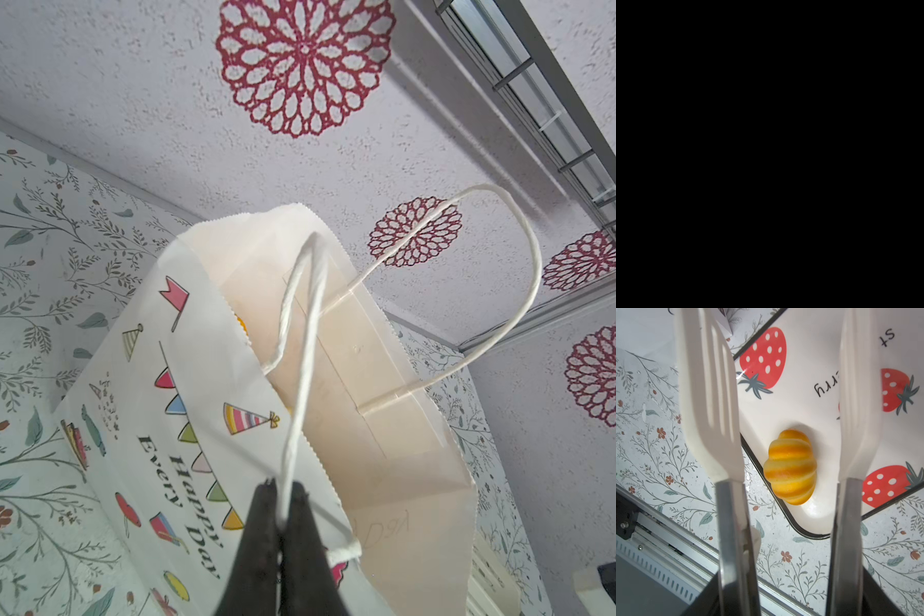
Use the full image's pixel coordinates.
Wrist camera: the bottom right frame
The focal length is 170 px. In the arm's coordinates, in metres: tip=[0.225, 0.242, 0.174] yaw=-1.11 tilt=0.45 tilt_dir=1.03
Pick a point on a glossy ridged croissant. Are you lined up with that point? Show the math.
Glossy ridged croissant: at (790, 467)
Spot straight below the gripper: (819, 485)
Gap right in the image ~ -0.027 m
Gap up in the image ~ 0.031 m
Image right, in the arm's axes = (cos(yaw), sin(yaw)) = (cos(-1.11), sin(-1.11)) = (0.445, -0.896)
Image up, in the arm's axes = (-sin(yaw), cos(yaw)) = (0.896, 0.445)
Move = gap right * image right + gap up * image up = -0.027 * (0.445, -0.896) + 0.031 * (0.896, 0.445) = (0.016, 0.038) m
New position = tip + move = (0.225, 0.242) + (0.016, 0.038) = (0.241, 0.280) m
Length of the move = sqrt(0.016**2 + 0.038**2) = 0.041 m
Lined up (within 0.02 m)? 0.041 >= 0.02, so no
